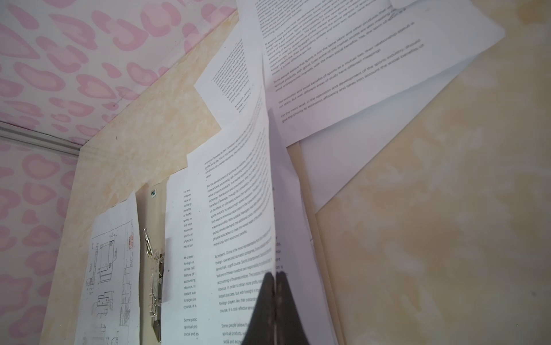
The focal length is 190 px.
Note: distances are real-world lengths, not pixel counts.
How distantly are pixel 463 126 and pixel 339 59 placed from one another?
0.400 ft

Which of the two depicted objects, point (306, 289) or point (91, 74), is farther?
point (91, 74)

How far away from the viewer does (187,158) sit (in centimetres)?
29.4

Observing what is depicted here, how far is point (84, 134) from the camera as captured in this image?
586 mm

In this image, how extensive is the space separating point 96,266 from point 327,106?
486 millimetres

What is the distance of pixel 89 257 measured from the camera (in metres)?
0.39

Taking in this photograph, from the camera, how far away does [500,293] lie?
0.375 feet

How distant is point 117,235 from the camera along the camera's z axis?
0.35 m

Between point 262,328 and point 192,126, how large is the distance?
0.997ft

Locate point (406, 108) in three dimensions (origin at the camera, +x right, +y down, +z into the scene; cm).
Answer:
(11.0, -5.0, 16.1)

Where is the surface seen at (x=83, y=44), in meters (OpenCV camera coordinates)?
(-0.368, -0.232, 0.370)

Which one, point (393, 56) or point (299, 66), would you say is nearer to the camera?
point (393, 56)

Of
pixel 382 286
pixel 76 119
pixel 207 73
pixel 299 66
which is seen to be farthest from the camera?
pixel 76 119

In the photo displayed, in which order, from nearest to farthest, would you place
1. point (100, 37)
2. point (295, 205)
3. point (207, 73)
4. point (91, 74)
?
1. point (295, 205)
2. point (207, 73)
3. point (100, 37)
4. point (91, 74)

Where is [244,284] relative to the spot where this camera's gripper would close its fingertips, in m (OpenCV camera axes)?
(-0.028, 0.055, 0.101)

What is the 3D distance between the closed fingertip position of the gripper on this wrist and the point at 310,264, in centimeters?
8.6

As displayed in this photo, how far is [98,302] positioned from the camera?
0.34 metres

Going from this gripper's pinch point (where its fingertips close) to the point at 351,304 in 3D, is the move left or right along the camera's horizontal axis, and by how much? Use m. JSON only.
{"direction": "right", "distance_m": 0.061}

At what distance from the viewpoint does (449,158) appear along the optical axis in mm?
140

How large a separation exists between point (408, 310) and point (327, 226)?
75 millimetres

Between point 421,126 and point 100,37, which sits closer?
point 421,126

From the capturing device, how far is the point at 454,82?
14.8 cm

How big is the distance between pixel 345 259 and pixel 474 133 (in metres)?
0.13

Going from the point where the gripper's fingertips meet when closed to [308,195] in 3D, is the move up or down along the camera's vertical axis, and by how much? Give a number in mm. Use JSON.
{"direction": "up", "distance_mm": 30}

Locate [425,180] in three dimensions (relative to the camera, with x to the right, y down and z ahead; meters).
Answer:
(0.113, 0.005, 0.144)

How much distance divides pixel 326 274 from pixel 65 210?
31.24 inches

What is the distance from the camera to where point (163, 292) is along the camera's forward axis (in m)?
0.24
